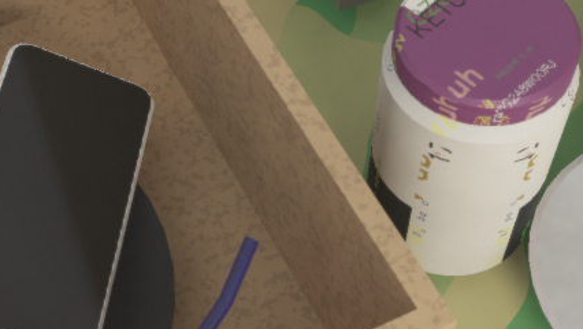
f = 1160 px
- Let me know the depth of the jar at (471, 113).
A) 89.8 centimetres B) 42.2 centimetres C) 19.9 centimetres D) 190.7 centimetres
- B
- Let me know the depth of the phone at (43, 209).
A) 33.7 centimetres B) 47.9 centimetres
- B
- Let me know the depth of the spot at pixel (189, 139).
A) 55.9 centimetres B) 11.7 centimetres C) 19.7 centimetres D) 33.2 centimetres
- A
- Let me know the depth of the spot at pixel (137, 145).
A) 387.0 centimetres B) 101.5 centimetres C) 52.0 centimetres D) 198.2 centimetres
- C
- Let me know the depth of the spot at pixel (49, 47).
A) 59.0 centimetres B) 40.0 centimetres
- A
